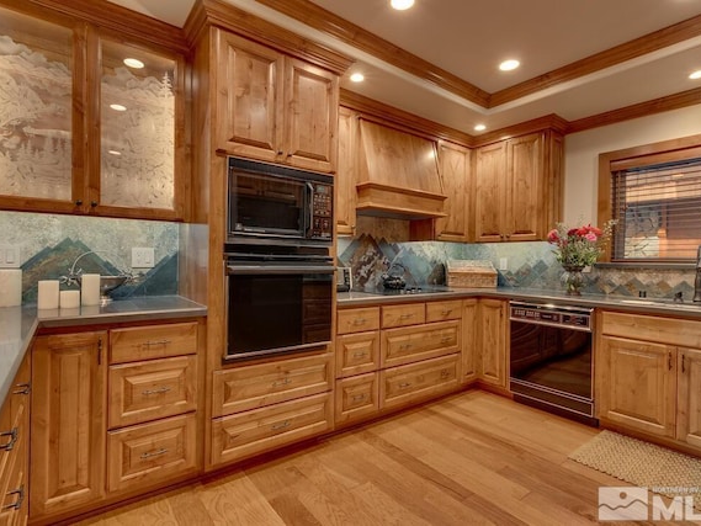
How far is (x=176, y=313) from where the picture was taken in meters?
1.89

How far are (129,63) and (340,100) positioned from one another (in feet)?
4.77

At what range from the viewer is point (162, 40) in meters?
2.20

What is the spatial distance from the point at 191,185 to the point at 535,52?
2.53 m

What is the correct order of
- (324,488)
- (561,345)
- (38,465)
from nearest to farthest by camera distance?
1. (38,465)
2. (324,488)
3. (561,345)

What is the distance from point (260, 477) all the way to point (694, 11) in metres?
3.64

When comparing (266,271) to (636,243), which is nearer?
(266,271)

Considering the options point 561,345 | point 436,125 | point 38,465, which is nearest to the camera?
point 38,465

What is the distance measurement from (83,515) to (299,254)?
1658 mm

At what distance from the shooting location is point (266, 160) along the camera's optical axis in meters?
2.17

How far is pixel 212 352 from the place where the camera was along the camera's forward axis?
199 centimetres

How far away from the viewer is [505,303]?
131 inches

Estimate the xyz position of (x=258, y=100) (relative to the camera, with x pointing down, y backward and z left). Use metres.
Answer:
(-0.93, -2.14, 0.53)

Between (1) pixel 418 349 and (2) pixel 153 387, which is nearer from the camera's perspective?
(2) pixel 153 387

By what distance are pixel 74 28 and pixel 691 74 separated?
153 inches

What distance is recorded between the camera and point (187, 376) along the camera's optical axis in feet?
6.42

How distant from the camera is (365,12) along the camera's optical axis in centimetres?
225

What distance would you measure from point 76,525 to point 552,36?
3.81m

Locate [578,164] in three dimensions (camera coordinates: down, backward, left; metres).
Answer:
(-0.93, -3.60, -2.16)

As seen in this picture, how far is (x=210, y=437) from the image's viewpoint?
1.99 metres

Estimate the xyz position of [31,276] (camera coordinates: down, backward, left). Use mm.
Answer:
(75, -2026, 1749)

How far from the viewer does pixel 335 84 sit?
8.08 feet

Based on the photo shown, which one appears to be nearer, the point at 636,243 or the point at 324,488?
the point at 324,488
